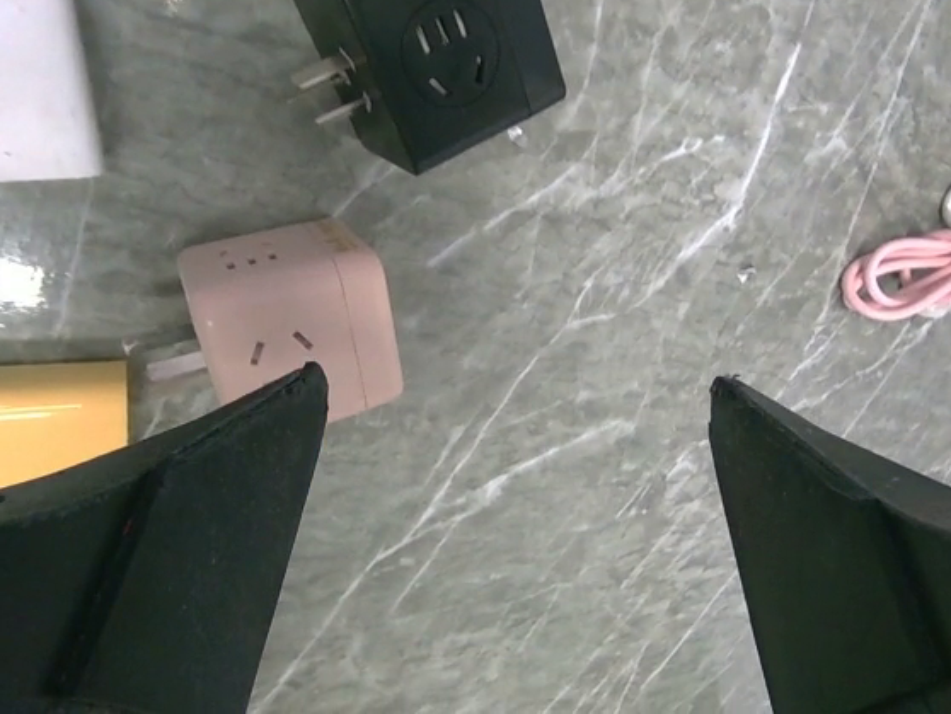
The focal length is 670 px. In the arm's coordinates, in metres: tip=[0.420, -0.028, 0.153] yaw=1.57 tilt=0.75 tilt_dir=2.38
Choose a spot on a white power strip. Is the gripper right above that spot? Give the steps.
White power strip: at (46, 108)
Going straight down, the gripper lands at: (387, 284)
Gap right in the picture: about -0.081 m
Gap up in the picture: about 0.057 m
Picture right, in the arm's axes = (cos(yaw), sin(yaw)) = (cos(1.57), sin(1.57)) = (0.001, 1.000)
Picture up, in the arm's axes = (-sin(yaw), cos(yaw)) = (-1.000, 0.001)
Move = gap right * picture right + gap up * picture up = -0.081 * (0.001, 1.000) + 0.057 * (-1.000, 0.001) = (-0.057, -0.081) m
Goal = tip + move = (0.420, -0.028) + (-0.057, -0.081) = (0.363, -0.109) m
Length of the move = sqrt((-0.057)^2 + (-0.081)^2) = 0.099 m
Lined up (within 0.02 m)? 0.099 >= 0.02, so no
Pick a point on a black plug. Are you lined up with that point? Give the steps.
Black plug: at (430, 33)
Going straight down, the gripper lands at: (387, 284)
Gap right in the picture: about 0.016 m
Gap up in the picture: about 0.075 m
Picture right, in the arm's axes = (cos(yaw), sin(yaw)) = (cos(1.57), sin(1.57)) = (0.001, 1.000)
Picture up, in the arm's axes = (-sin(yaw), cos(yaw)) = (-1.000, 0.001)
Move = gap right * picture right + gap up * picture up = 0.016 * (0.001, 1.000) + 0.075 * (-1.000, 0.001) = (-0.075, 0.016) m
Goal = tip + move = (0.420, -0.028) + (-0.075, 0.016) = (0.345, -0.012) m
Length of the move = sqrt((-0.075)^2 + 0.016^2) = 0.077 m
Lined up (within 0.02 m)? 0.077 >= 0.02, so no
